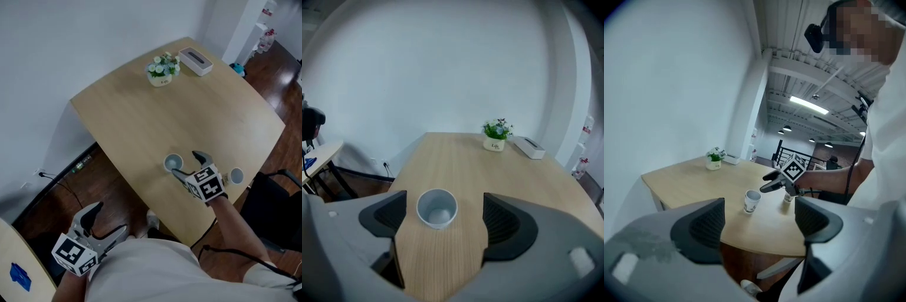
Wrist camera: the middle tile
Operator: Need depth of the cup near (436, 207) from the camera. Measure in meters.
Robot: 0.210 meters
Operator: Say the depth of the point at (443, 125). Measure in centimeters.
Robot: 70.9 centimeters
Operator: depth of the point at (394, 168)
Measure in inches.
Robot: 37.2 inches
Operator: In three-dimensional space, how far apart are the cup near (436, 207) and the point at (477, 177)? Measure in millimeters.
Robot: 198 millimeters
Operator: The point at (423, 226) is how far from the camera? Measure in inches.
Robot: 7.1 inches
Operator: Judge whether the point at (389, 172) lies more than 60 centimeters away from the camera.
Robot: Yes
